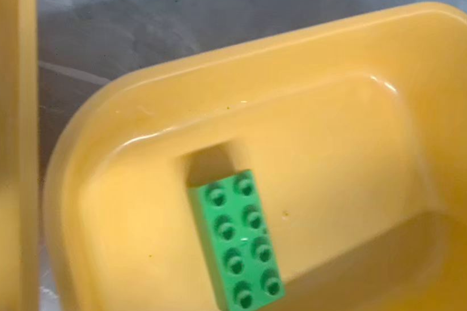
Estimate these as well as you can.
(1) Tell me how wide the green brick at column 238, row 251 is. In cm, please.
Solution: Close to 3 cm.
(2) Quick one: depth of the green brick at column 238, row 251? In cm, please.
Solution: The camera is 19 cm from the green brick at column 238, row 251.
